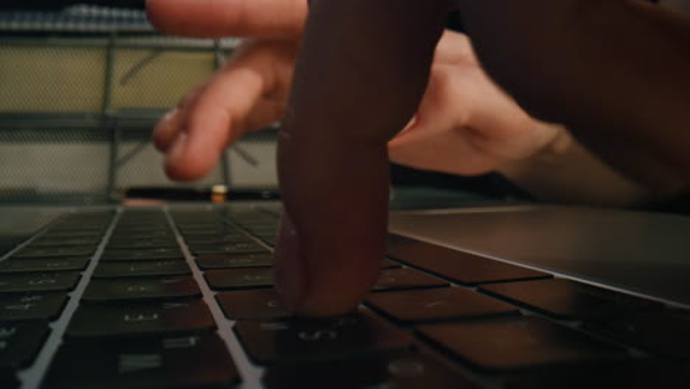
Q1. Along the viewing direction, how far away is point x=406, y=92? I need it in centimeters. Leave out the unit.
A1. 9.7

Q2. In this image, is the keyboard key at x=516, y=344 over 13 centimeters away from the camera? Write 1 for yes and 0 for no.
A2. 0

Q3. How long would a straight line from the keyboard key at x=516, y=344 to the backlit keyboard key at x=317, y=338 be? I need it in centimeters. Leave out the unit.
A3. 1.7

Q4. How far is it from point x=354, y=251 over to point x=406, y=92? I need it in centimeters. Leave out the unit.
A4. 1.7

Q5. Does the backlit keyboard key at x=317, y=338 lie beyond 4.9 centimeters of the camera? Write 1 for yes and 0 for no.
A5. 1

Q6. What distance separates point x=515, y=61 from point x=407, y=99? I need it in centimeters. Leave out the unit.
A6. 1.8

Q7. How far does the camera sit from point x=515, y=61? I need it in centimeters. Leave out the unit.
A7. 8.2

